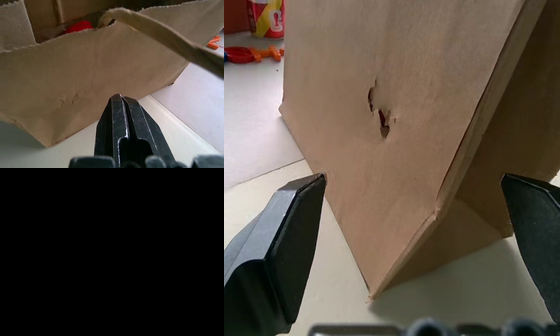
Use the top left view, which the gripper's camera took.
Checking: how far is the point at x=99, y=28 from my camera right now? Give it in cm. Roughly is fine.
Approximately 8 cm.
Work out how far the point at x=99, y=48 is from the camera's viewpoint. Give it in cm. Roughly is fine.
9 cm from the camera.
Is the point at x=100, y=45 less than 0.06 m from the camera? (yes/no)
No
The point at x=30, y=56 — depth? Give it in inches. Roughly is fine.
The point at x=30, y=56 sits about 3 in away.
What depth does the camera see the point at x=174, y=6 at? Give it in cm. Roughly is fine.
Roughly 9 cm.
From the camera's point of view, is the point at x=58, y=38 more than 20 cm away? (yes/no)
No
